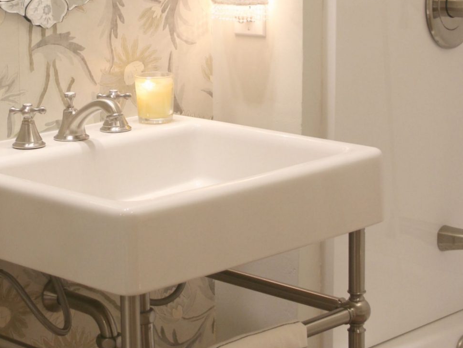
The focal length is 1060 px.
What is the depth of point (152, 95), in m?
2.06
